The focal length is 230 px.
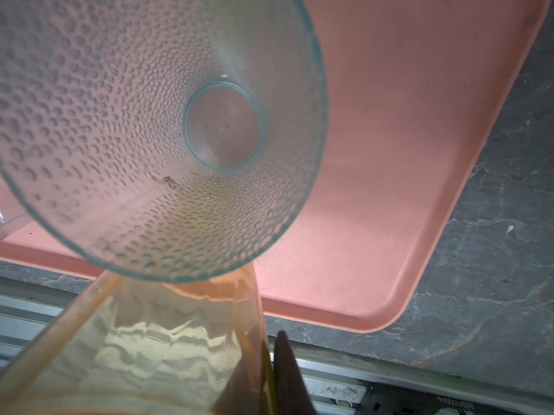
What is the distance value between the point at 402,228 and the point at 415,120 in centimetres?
7.8

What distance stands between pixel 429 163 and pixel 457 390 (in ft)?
0.782

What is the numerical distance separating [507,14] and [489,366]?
29.7cm

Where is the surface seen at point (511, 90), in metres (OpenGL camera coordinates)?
(0.168, 0.079, -0.176)

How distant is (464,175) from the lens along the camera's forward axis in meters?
0.178

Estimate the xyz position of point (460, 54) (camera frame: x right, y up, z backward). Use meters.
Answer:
(0.123, 0.096, -0.162)

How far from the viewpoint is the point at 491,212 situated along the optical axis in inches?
7.96

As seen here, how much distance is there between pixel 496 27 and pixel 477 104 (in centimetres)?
4.3

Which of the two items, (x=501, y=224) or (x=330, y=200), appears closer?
(x=330, y=200)

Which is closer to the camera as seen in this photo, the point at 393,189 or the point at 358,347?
the point at 393,189

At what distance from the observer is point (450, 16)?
0.507 ft

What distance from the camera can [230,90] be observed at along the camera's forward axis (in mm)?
153

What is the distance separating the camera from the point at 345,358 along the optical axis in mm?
234

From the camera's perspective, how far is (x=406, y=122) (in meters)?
0.171

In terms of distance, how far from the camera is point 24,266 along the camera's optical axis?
0.178m

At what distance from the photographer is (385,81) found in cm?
16.2

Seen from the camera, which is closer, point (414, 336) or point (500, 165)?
point (500, 165)
